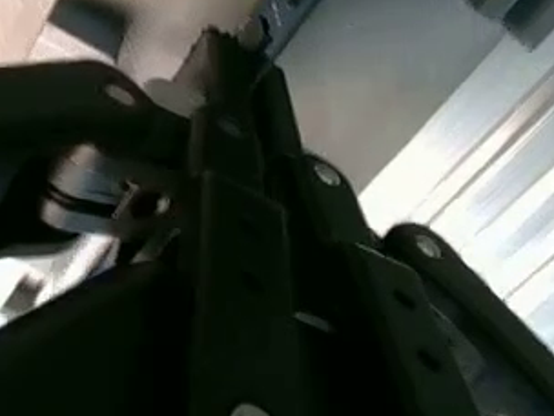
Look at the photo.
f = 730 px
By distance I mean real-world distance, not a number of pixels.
Query: Estimate the distance that separates point (130, 369) and point (303, 61).
Result: about 10.3 cm
Query: Which object has the greater depth, point (478, 334) or point (119, 351)?
Result: point (478, 334)
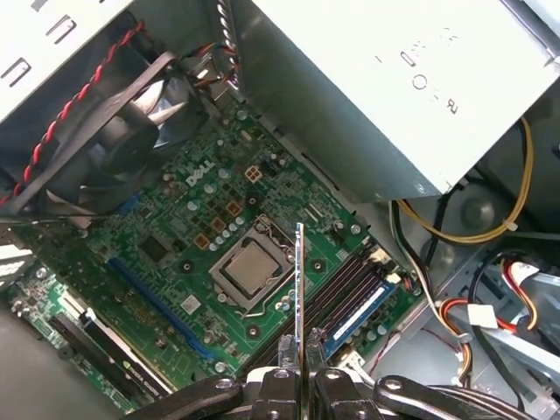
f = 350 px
Query: Estimate the distance that separates the fan at (131, 131) and the power supply at (393, 87).
Result: about 12.3 cm
Query: Which object has the greater depth, the fan at (131, 131) or point (15, 88)?
Result: the fan at (131, 131)
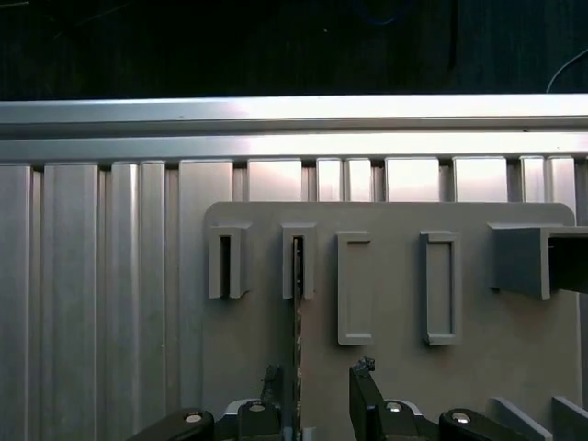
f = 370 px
Query: Estimate the distance that separates the ribbed metal worktop at (93, 304) and point (193, 344).
Result: about 6.2 cm
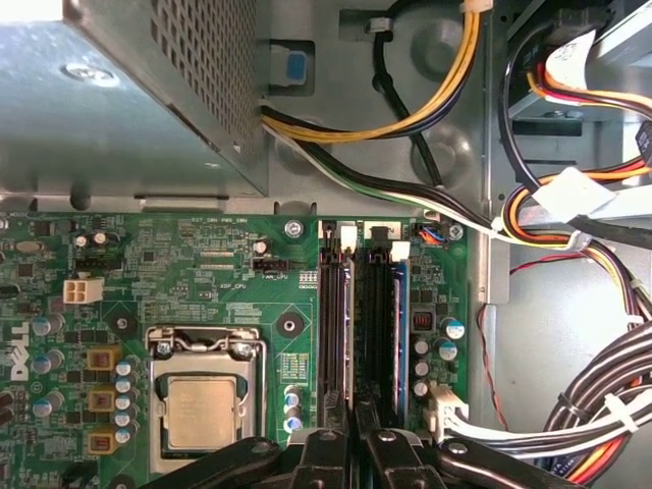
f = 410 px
Query: Estimate the distance that separates point (457, 458) and the silver processor at (202, 411).
Result: about 12.1 cm
